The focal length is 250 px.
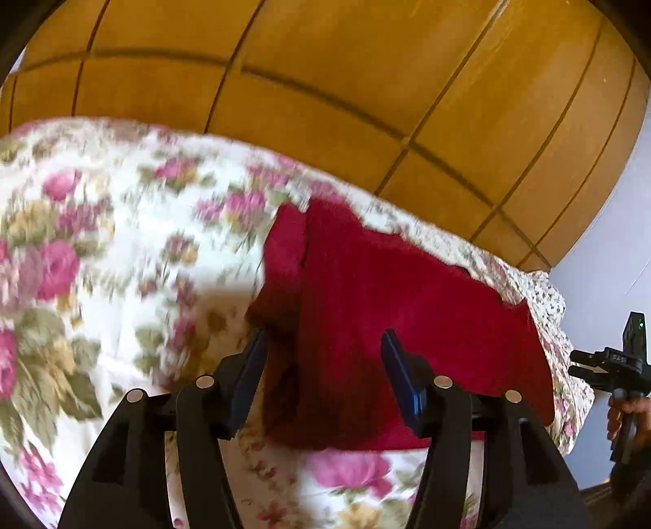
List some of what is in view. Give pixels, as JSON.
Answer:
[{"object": "dark red garment", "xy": [407, 318]}, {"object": "floral bedspread", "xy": [101, 252]}, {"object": "pale wall", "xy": [610, 244]}]

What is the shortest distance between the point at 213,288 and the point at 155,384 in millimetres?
90

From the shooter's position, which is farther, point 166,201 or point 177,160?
point 177,160

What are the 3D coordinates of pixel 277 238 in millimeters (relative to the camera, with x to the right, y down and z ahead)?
(-45, -31, 230)

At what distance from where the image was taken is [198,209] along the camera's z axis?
231 millimetres

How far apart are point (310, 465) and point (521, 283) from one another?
947mm

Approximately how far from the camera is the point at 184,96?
1.109ft

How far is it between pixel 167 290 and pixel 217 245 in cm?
7.0

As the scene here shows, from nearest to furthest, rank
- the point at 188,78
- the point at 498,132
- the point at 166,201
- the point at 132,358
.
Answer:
the point at 132,358 → the point at 166,201 → the point at 188,78 → the point at 498,132

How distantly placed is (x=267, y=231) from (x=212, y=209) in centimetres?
6.5

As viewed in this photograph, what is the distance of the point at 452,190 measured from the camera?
1.878 feet

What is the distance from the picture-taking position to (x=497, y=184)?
563mm

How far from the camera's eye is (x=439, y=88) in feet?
1.253

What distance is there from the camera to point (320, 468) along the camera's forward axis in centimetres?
12.0

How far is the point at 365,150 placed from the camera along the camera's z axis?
0.484 meters

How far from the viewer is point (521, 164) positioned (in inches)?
20.16

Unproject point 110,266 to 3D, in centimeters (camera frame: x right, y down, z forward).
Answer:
(-16.5, -0.5, 14.0)
